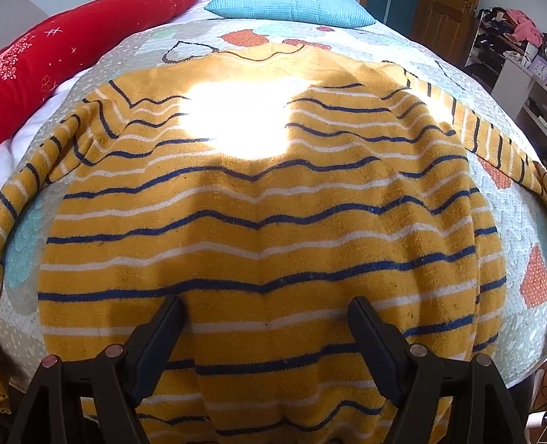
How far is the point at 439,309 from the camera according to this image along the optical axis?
4.28 inches

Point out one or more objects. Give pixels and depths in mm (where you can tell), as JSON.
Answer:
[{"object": "yellow sweater", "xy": [261, 211], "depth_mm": 148}, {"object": "quilted bed", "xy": [529, 228]}, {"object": "blue pillow", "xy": [289, 0]}, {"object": "red pillow", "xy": [33, 77]}]

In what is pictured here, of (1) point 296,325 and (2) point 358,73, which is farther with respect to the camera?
(2) point 358,73

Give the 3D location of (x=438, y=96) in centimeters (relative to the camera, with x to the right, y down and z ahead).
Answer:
(22.6, -17.4, 25.4)

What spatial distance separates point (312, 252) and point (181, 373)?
0.092 meters

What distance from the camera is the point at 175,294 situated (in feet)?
0.364

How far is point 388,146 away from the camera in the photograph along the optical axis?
7.69 inches

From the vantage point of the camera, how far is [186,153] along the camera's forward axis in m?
0.169

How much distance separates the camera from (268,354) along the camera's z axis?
99 mm

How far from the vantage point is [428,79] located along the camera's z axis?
0.344 m

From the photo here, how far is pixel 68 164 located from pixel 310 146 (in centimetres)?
22.2

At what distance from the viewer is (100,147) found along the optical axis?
0.179 m

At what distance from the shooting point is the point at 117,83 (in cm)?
23.5

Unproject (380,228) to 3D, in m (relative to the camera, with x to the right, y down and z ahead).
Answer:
(0.065, 0.003, 0.141)

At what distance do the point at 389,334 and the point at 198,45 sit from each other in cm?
51.9

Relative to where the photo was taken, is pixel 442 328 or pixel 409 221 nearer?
pixel 442 328

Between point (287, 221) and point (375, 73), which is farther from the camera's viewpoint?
point (375, 73)

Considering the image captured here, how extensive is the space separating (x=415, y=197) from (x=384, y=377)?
0.120 m
